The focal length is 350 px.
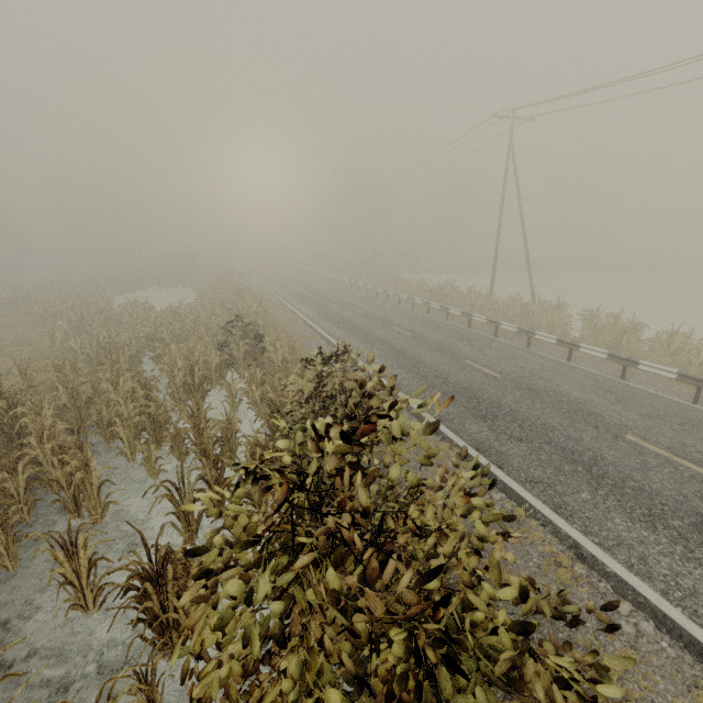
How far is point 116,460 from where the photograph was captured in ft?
28.8

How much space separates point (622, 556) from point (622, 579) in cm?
42

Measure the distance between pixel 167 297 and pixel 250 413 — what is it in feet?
105

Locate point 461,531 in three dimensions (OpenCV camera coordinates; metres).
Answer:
(0.88, 1.43, 2.79)

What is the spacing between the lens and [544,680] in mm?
1996

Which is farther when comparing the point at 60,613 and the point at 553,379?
the point at 553,379

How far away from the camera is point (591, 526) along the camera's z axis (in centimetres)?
591

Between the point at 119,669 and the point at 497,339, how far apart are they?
638 inches

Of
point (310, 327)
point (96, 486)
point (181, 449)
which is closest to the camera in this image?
point (96, 486)

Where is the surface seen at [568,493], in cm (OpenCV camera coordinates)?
(410, 269, 664)

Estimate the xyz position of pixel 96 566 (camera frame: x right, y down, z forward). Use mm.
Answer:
(-3786, 3184, 5211)

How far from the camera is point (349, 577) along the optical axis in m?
2.71

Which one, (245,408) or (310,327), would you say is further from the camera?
(310,327)

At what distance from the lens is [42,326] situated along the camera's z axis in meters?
21.1

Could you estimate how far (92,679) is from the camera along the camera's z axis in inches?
175

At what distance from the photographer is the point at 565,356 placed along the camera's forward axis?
14.7 m

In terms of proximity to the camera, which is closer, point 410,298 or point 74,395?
point 74,395

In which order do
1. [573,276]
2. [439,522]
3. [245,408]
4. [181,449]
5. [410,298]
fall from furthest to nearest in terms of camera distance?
[573,276] > [410,298] > [245,408] > [181,449] > [439,522]
